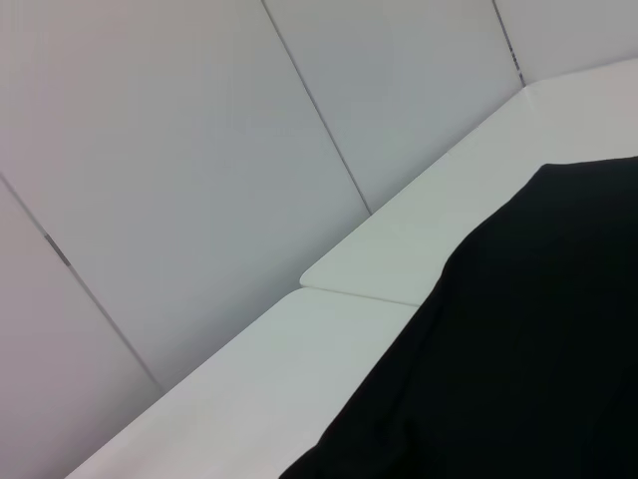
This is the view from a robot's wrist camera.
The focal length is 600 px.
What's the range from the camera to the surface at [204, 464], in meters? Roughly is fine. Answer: 0.56 meters from the camera.
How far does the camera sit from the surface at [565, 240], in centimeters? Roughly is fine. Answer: About 57 centimeters from the camera.
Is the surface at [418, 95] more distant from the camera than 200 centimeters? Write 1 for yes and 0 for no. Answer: 0
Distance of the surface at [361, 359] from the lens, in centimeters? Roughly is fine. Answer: About 58 centimeters from the camera.
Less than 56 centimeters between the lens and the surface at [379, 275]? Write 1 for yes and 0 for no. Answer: 0
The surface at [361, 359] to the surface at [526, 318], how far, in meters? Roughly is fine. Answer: About 0.16 meters, straight-line.
